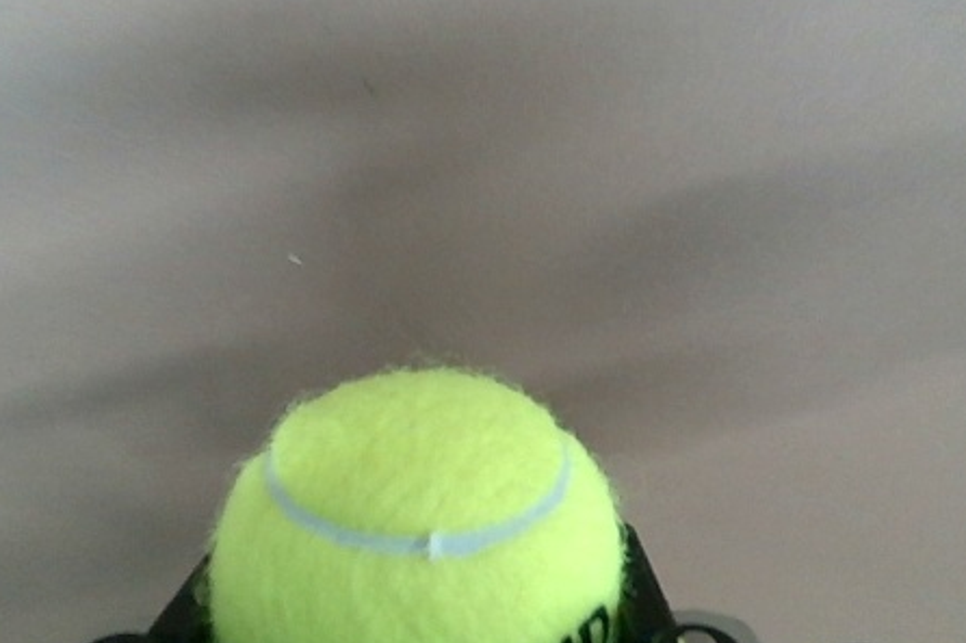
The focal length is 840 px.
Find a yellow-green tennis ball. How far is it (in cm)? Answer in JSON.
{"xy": [419, 546], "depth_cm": 11.2}
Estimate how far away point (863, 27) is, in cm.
18.4
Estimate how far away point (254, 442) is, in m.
0.229
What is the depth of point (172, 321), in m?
0.214
